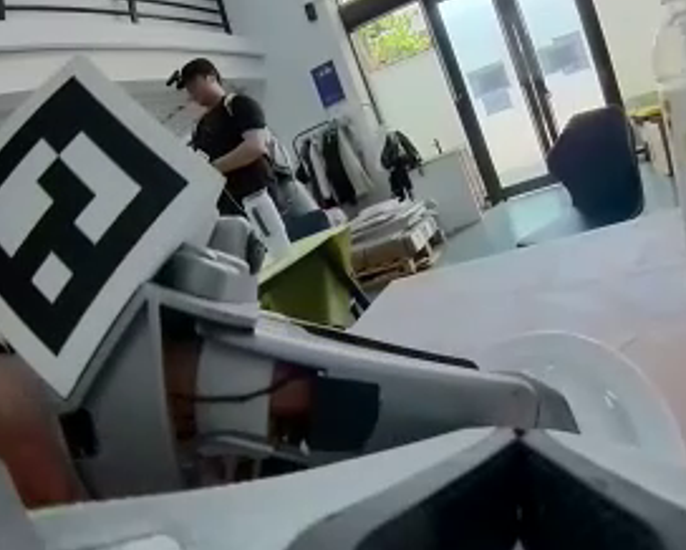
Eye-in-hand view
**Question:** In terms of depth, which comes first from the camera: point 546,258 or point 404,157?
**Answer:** Checking point 546,258 against point 404,157, the one with less depth is point 546,258.

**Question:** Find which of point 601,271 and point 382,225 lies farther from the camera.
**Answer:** In this photo, of point 601,271 and point 382,225, the more distant one is point 382,225.

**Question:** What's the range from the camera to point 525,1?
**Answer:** Measured from the camera, point 525,1 is 292.7 centimeters away.

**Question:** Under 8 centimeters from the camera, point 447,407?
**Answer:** No.

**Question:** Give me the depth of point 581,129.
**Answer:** In this image, the depth of point 581,129 is roughly 116.4 centimeters.

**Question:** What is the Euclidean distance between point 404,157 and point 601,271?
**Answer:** distance from point 404,157 to point 601,271 is roughly 360.0 centimeters

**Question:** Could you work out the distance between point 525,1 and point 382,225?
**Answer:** Going straight from point 525,1 to point 382,225 covers 266.9 centimeters.

